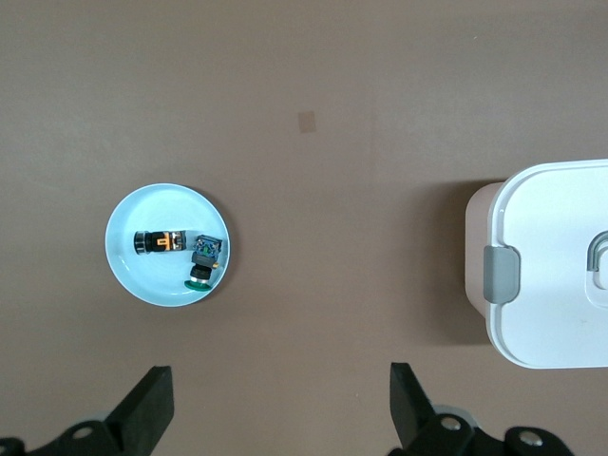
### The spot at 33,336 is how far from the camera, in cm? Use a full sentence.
The camera is separated from the spot at 33,336 by 57.9cm.

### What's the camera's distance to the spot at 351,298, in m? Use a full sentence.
From the viewpoint of this photo, the spot at 351,298 is 0.566m away.

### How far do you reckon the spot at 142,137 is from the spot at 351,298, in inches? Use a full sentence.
The segment joining the spot at 142,137 and the spot at 351,298 has a length of 15.5in.

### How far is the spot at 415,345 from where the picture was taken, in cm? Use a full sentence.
The spot at 415,345 lies at roughly 57.5cm from the camera.

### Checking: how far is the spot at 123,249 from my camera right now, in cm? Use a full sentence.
The range from the camera to the spot at 123,249 is 55.5cm.

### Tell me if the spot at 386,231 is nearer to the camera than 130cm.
Yes

